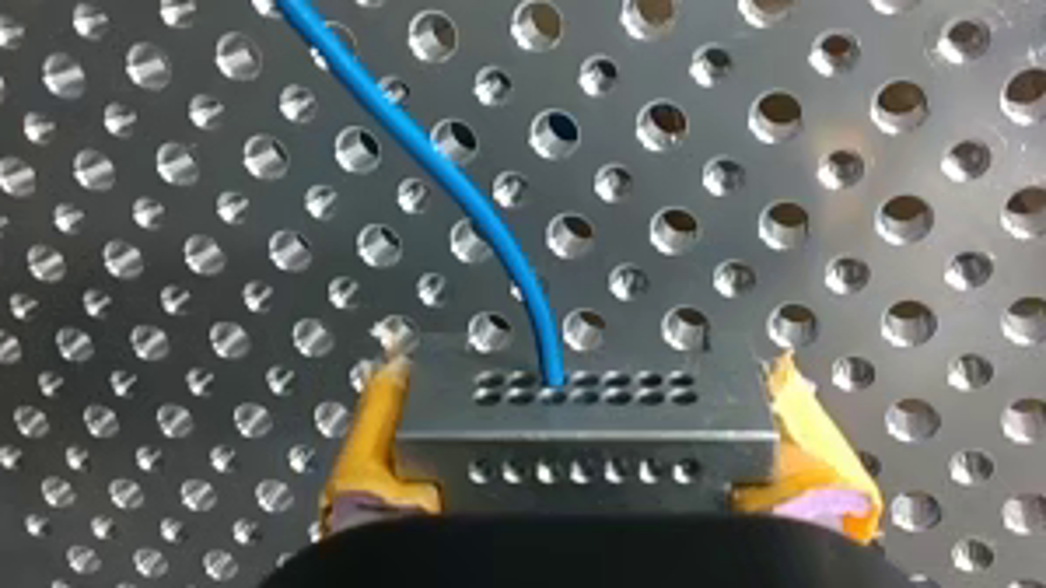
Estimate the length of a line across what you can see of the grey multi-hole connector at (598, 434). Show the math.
Real span ≈ 4.1 cm
Endpoints: (397, 434), (774, 434)
Span in the image = 774 − 397 = 377 px
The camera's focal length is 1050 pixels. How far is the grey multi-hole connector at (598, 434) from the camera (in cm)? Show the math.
Depth = focal length × real span ÷ span in the image = 1050 × 4.1 ÷ 377 = 11.4 cm
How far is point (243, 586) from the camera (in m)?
0.26
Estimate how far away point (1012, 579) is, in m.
0.21
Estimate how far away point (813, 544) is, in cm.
8.3
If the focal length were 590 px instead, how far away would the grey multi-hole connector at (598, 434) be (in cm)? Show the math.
Depth = focal length × real span ÷ span in the image = 590 × 4.1 ÷ 377 = 6.4 cm
